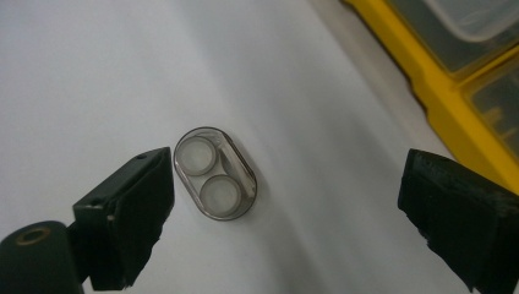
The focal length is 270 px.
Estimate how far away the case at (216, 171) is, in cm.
17.0
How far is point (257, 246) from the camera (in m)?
0.173
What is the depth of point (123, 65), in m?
0.205
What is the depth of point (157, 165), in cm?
7.9
